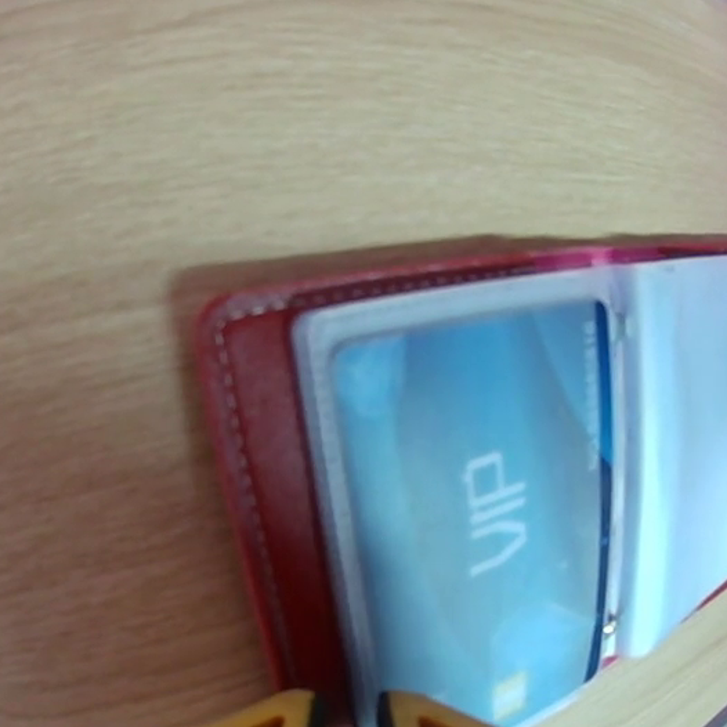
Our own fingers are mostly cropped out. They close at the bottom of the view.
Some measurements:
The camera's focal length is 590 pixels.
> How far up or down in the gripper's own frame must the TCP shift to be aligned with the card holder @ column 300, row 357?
Up 56 millimetres.
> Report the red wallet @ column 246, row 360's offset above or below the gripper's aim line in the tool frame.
Up 56 millimetres.
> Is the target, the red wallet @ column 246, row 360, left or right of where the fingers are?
Left.
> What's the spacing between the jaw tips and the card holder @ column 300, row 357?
59 millimetres.
